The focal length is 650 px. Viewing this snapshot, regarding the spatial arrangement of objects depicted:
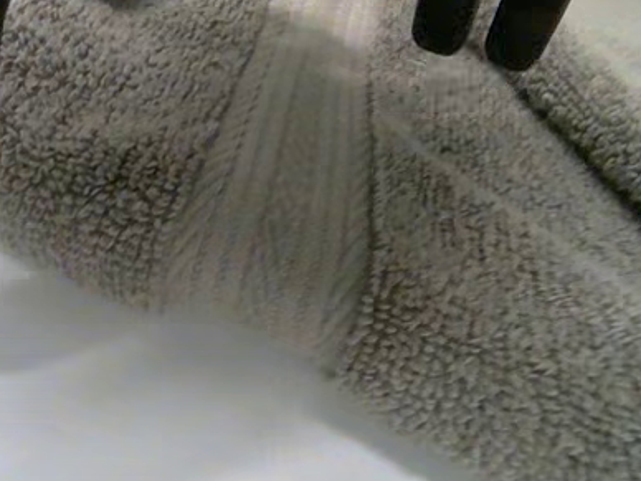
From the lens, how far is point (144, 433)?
16.3 centimetres

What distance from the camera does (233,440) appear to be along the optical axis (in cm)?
16.7

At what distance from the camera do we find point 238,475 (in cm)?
16.3

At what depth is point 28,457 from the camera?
155mm
